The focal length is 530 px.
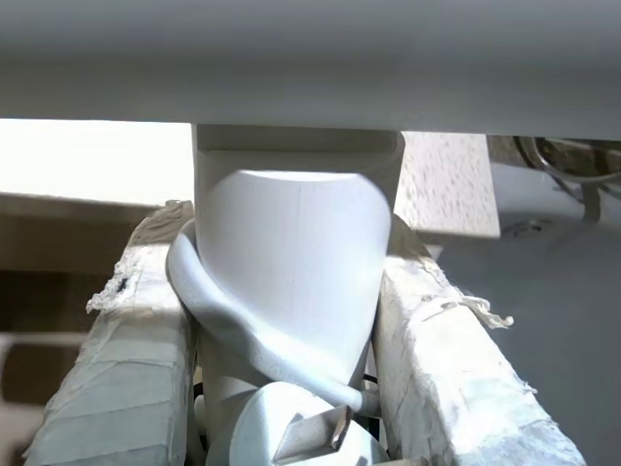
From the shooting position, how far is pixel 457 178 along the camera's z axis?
43.3 cm

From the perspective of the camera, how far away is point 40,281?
726 mm

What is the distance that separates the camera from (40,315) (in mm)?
716

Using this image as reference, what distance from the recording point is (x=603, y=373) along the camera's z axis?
971 millimetres

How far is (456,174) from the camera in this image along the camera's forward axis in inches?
17.07

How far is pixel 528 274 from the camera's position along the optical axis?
1033 mm

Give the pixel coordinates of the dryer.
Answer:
(292, 275)

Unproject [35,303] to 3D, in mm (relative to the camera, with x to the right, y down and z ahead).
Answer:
(-400, 102, 717)

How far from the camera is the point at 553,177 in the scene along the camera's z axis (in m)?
0.862

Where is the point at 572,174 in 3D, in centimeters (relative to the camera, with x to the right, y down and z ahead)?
(39.4, -8.8, 87.0)

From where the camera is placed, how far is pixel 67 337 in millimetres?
730
